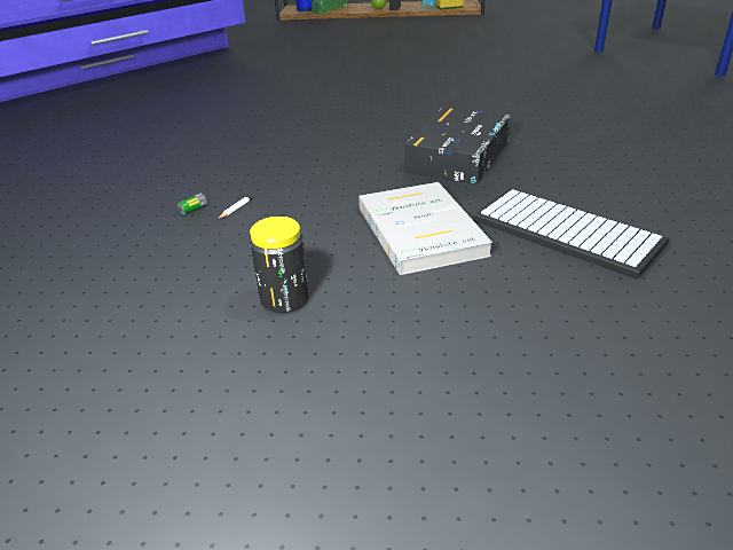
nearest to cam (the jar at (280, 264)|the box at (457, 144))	The jar.
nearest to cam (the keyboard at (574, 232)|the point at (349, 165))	The keyboard at (574, 232).
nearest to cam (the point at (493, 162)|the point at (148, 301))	The point at (148, 301).
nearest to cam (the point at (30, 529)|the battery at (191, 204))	The point at (30, 529).
